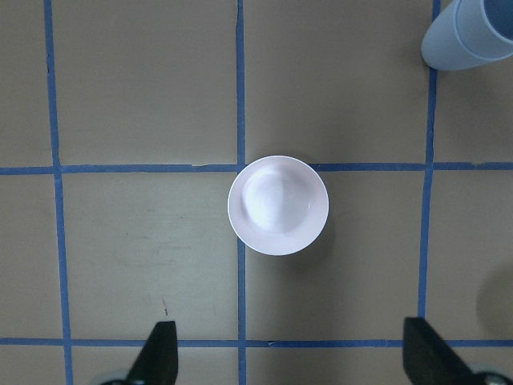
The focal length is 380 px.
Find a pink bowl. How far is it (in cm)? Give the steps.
Pixel: (278, 204)
Edges: (227, 205), (329, 205)
Size in the image = 329 - 227 = 102 px
Real size: about 11.9 cm
Depth = focal length * real size / size in the image = 380 * 11.9 / 102 = 44.3 cm
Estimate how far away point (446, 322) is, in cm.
49.8
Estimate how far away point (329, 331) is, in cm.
50.3
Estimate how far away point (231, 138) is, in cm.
47.3
